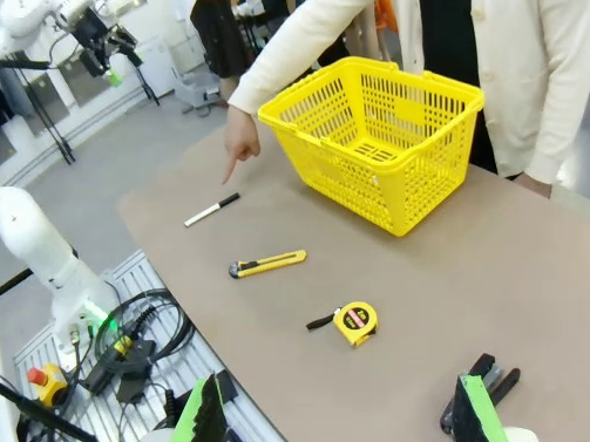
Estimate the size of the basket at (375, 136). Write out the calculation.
Real size ≈ 39.2 cm
Opposite edges: (263, 105), (465, 171)
Apparent size = √((465 - 263)² + (171 - 105)²) = 213 px
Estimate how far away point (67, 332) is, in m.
0.870
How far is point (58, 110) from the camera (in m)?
3.349
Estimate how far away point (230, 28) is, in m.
2.347
